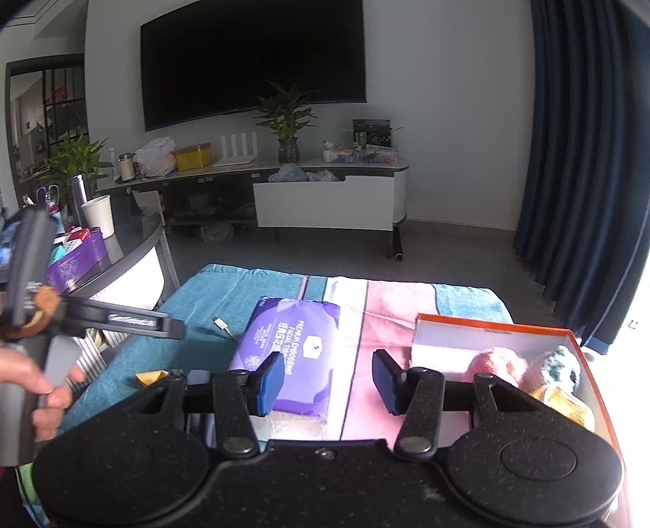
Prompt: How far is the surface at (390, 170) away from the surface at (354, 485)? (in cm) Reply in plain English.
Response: The direct distance between the surface at (390, 170) and the surface at (354, 485) works out to 128.6 cm.

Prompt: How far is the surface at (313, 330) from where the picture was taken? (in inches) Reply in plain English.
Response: Seen from the camera, the surface at (313, 330) lies at a depth of 11.9 in.

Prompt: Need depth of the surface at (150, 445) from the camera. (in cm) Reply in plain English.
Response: Relative to the camera, the surface at (150, 445) sits at a depth of 4.9 cm.

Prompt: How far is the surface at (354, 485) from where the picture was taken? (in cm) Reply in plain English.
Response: The camera is separated from the surface at (354, 485) by 4.5 cm.

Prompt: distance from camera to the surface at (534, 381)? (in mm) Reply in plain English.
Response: Looking through the camera, the surface at (534, 381) is about 252 mm away.

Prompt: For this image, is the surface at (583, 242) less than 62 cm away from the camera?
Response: No

